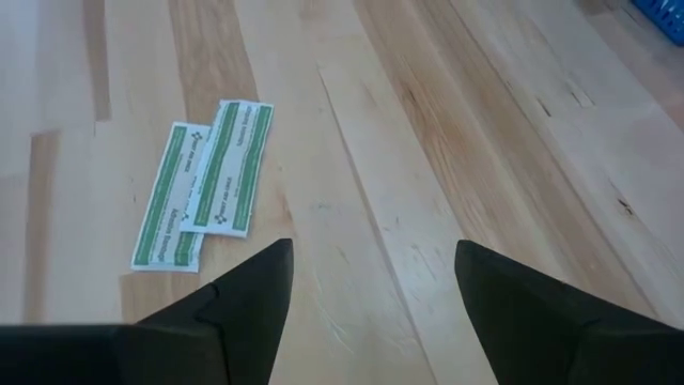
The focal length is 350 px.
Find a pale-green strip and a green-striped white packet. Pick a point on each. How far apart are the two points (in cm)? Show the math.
Pale-green strip: pixel (165, 181), depth: about 19.7 cm
Green-striped white packet: pixel (221, 197), depth: about 19.4 cm
Difference in the image plane: about 3.5 cm
Depth difference = 19.7 - 19.4 = 0.3 cm
Straight-line distance = sqrt(difference in the image plane^2 + depth difference^2) = sqrt(3.5^2 + 0.3^2) = 3.5 cm
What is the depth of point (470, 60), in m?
0.247
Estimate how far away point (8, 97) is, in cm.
21.7
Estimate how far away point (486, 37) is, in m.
0.258
